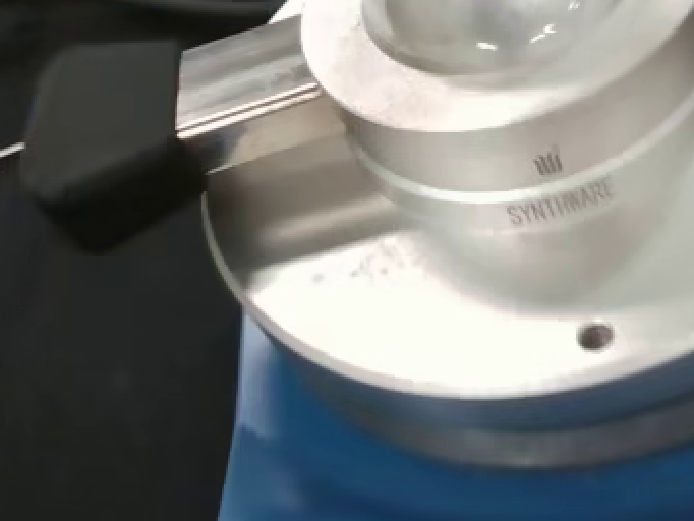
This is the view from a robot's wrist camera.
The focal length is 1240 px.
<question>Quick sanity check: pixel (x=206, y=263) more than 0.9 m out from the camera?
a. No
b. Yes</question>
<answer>a</answer>
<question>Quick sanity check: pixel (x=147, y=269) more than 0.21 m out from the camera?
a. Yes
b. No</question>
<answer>a</answer>
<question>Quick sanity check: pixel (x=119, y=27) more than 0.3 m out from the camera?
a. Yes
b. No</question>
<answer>a</answer>
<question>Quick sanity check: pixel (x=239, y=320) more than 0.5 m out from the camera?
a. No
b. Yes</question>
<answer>a</answer>
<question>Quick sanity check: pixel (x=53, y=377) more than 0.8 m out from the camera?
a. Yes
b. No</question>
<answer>b</answer>
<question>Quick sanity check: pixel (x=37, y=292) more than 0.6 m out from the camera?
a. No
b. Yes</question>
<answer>a</answer>
